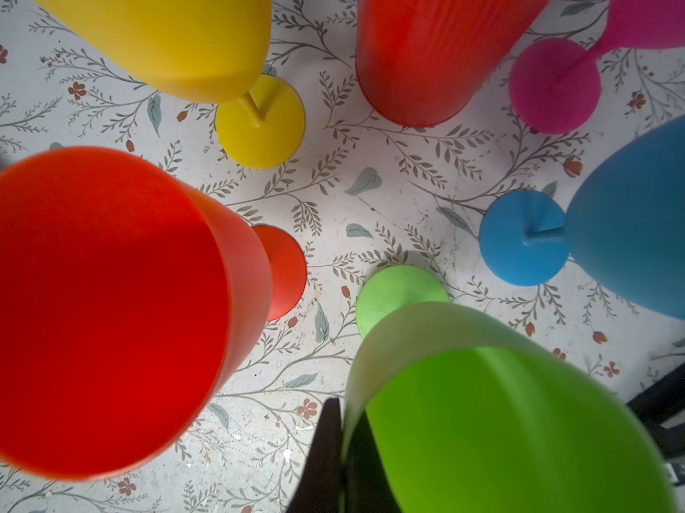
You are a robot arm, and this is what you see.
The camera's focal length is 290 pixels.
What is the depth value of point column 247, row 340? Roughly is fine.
95 mm

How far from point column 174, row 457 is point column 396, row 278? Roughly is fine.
232 mm

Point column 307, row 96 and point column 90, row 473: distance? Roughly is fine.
247 mm

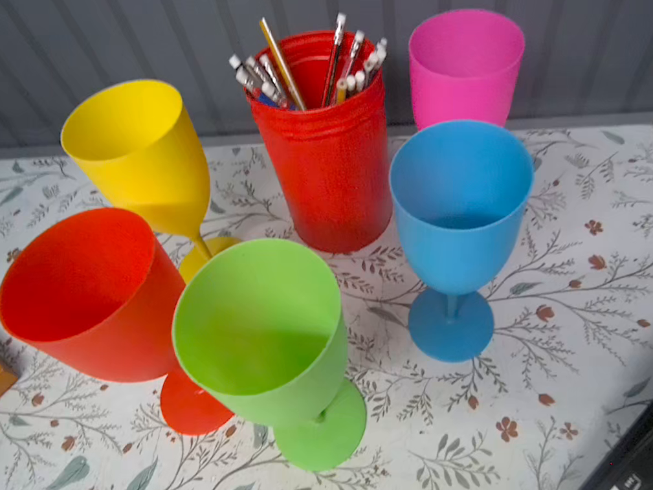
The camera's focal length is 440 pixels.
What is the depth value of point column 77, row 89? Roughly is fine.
591 mm

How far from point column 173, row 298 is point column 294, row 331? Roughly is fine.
76 mm

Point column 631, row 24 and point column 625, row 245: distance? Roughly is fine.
224 mm

